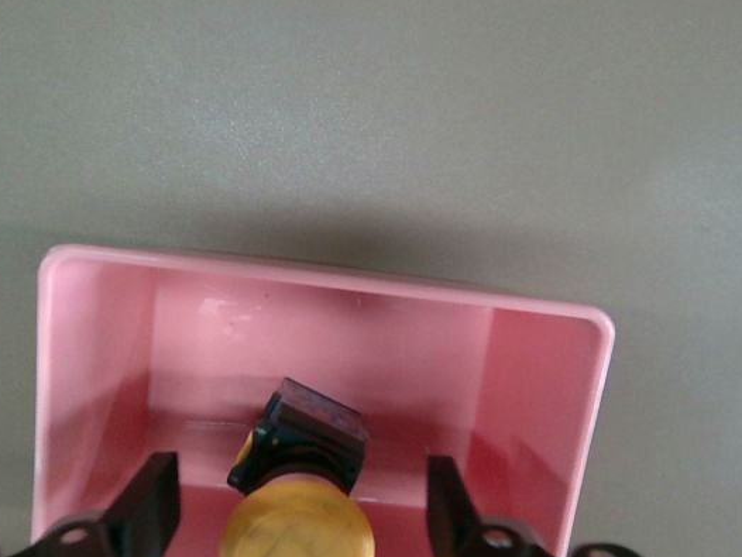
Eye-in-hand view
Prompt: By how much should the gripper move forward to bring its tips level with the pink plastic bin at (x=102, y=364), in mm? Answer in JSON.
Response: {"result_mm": 6}

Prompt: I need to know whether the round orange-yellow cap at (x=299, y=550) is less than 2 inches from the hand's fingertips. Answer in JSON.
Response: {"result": true}

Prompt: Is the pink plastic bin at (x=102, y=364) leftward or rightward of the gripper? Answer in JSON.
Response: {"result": "left"}

